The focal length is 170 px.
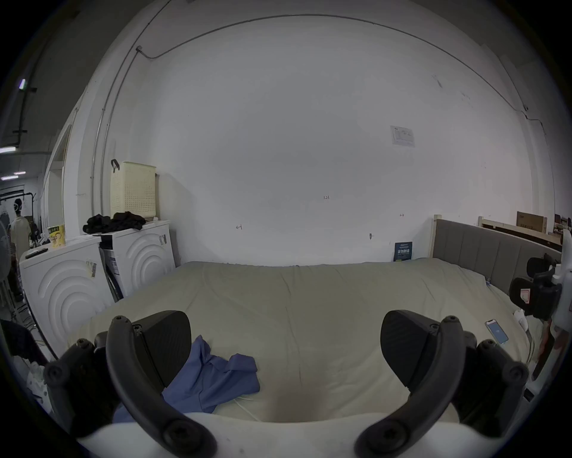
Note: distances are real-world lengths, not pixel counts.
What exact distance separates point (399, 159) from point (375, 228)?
57.9cm

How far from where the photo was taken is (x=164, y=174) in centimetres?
124.4

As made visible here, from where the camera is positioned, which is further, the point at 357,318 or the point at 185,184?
the point at 185,184

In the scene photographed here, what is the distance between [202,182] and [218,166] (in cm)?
18.5

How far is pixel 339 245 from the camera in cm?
119.4

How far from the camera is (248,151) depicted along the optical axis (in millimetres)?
1151

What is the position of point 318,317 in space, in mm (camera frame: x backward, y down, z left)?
(-585, 333, -123)

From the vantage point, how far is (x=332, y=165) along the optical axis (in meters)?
1.112

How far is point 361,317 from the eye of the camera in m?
0.550

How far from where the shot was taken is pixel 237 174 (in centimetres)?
118.5

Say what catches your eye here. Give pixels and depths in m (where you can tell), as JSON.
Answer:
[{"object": "phone", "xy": [496, 332]}, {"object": "short-sleeved shirt", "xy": [217, 380]}, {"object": "bed", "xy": [309, 298], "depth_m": 0.725}]

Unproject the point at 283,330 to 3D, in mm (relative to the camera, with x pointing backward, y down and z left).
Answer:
(-517, 346, 10)

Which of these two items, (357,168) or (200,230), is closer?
(357,168)

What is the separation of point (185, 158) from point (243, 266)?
1041 millimetres

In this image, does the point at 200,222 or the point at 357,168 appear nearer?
the point at 357,168

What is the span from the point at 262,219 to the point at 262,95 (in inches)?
39.33

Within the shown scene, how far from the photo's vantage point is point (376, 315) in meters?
0.548

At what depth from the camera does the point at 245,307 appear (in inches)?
25.73
